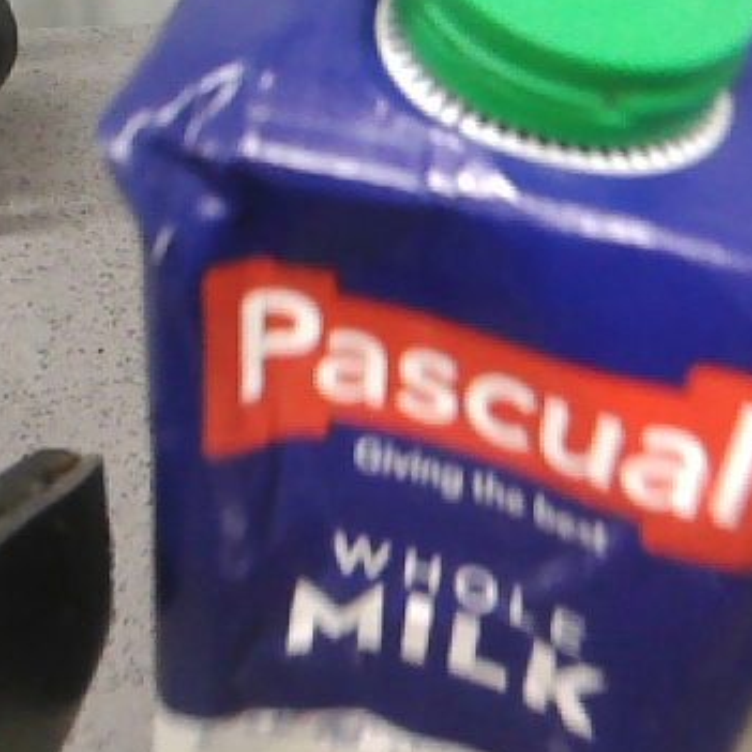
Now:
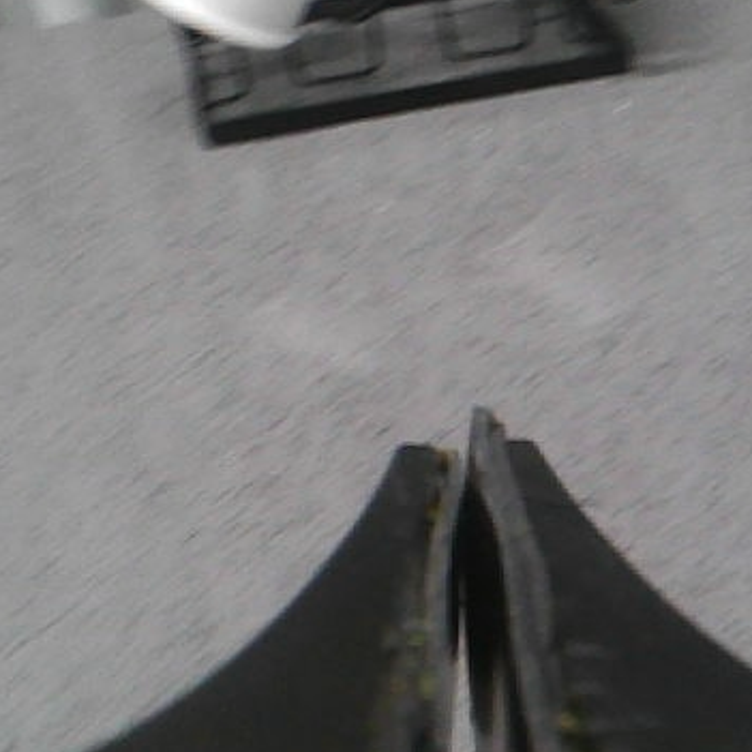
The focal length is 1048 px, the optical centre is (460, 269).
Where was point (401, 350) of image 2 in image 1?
out of view
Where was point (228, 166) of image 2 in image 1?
out of view
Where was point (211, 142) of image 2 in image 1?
out of view
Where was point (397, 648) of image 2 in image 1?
on the gripper
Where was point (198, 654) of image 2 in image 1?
out of view
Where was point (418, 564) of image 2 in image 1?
on the gripper
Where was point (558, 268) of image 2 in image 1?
out of view
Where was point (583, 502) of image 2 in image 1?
out of view
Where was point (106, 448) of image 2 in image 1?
out of view
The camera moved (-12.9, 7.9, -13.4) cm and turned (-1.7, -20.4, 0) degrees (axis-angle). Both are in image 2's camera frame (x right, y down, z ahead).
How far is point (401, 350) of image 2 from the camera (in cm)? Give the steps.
Same point in image 1: out of view, so can't triangulate
Depth by eye: about 39.6 cm
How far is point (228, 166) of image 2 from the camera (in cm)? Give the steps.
Same point in image 1: out of view, so can't triangulate
Depth by eye: about 50.7 cm
